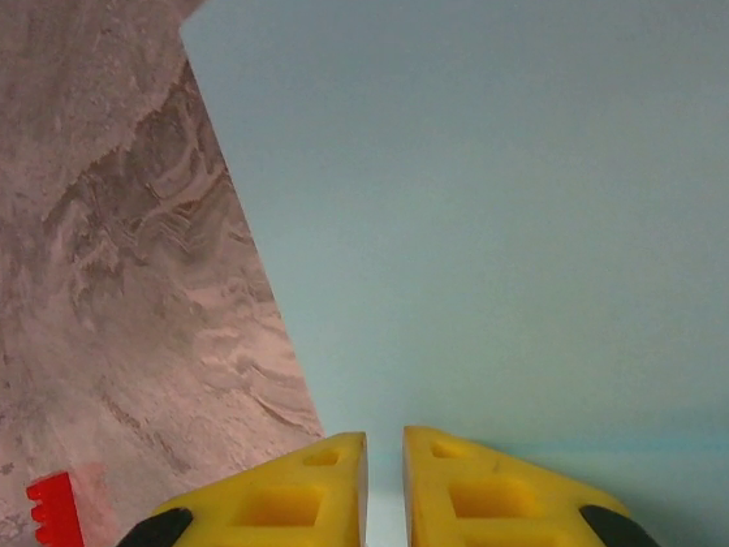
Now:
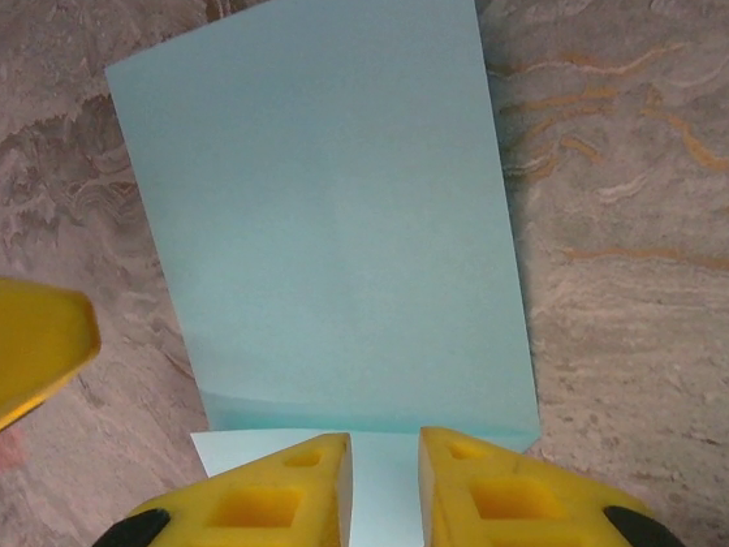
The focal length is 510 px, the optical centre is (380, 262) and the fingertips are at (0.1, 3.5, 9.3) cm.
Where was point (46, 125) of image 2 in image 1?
[101, 164]
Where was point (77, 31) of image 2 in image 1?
[123, 50]
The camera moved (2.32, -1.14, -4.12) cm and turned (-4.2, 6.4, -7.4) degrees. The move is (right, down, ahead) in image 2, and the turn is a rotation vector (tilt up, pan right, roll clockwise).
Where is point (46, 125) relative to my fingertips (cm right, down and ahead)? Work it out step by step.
Same point in image 1: (101, 164)
Lens distortion: small
Without the rotation = (101, 164) rotated by (4.2, -6.4, 7.4) degrees = (34, 74)
Parallax in y = 74 − 125 = -51 px
Pixels from centre = 74 − 262 = -188 px
Depth = (focal length × move down − pixels from centre × move ahead) / parallax = (510 × (-1.14) − (-188) × (-4.12)) / (-51) = (-581.4 − 774.56) / (-51) = -1355.96 / (-51) = 26.6 cm
Right of the camera ≈ -17.6 cm
Down from the camera ≈ -7.3 cm
Offset = (right, down, depth) − fingertips = (-17.6, -7.3, 26.6) − (0.1, 3.5, 9.3) = (-17.7, -10.8, 17.3) cm
Is that point where the fingertips would close? no
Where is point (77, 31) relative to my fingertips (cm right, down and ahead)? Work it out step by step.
Same point in image 1: (123, 50)
Lens distortion: small
Without the rotation = (123, 50) rotated by (4.2, -6.4, 7.4) degrees = (71, -50)
Parallax in y = -50 − 31 = -81 px
Pixels from centre = -50 − 262 = -312 px
Depth = (focal length × move down − pixels from centre × move ahead) / parallax = (510 × (-1.14) − (-312) × (-4.12)) / (-81) = (-581.4 − 1285.44) / (-81) = -1866.84 / (-81) = 23.0 cm
Right of the camera ≈ -13.8 cm
Down from the camera ≈ -10.6 cm
Offset = (right, down, depth) − fingertips = (-13.8, -10.6, 23.0) − (0.1, 3.5, 9.3) = (-13.9, -14.1, 13.7) cm
Is that point where the fingertips would close? no
